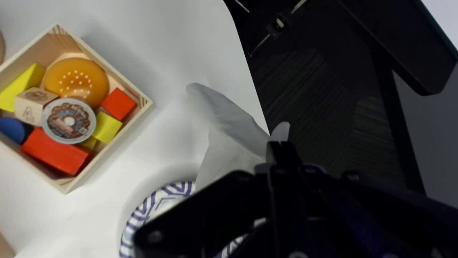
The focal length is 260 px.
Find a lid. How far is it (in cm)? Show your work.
Position in the image: (69, 115)
Edges: (68, 98), (68, 143)
Apparent size = 143 - 98 = 45 px
True size: about 4.8 cm
Distance = focal length * true size / apparent size = 260 * 4.8 / 45 = 27.7 cm
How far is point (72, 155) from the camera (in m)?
0.28
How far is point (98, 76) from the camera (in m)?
0.32
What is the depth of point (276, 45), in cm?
126.5
